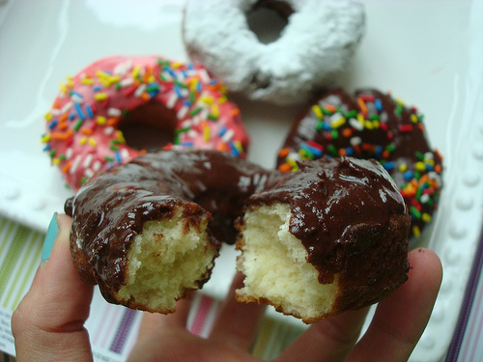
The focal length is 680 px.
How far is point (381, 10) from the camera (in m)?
0.289
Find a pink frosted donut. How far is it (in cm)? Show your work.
Position in the image: (135, 108)
Edges: (46, 125), (232, 102)
Size in the image = √((232 - 46)² + (125 - 102)²) = 187 px
Actual size ≈ 7.1 cm
Depth = focal length · actual size / size in the image = 680 · 7.1 / 187 = 25.8 cm
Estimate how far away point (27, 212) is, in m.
0.253
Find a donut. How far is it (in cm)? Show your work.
Position in the image: (270, 219)
Edges: (73, 225), (407, 236)
Size in the image = √((407 - 73)² + (236 - 225)²) = 334 px
Actual size ≈ 8.0 cm
Depth = focal length · actual size / size in the image = 680 · 8.0 / 334 = 16.3 cm
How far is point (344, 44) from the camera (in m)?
0.260
